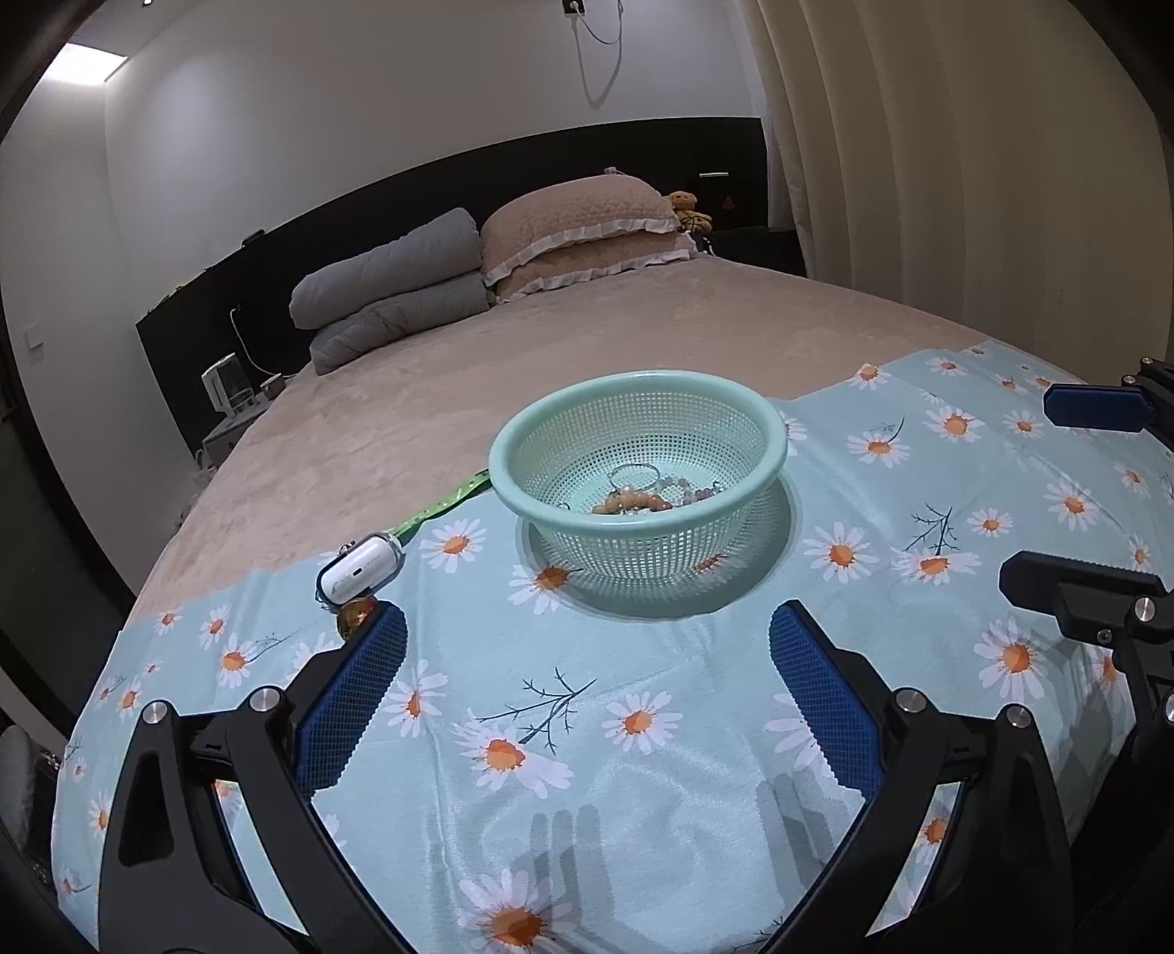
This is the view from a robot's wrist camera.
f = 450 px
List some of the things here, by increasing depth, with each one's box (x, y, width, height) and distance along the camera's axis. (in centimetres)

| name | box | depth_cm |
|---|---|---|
| mint green plastic basket | [489, 371, 298, 210] | 39.4 |
| green lanyard strap | [390, 470, 100, 76] | 42.0 |
| gray rolled blanket | [289, 208, 192, 122] | 119.4 |
| gray rolled blanket | [310, 271, 179, 104] | 121.6 |
| beige pillow | [481, 173, 198, 113] | 126.9 |
| beige pillow | [495, 231, 201, 73] | 134.3 |
| brown plush toy | [666, 191, 46, 44] | 157.4 |

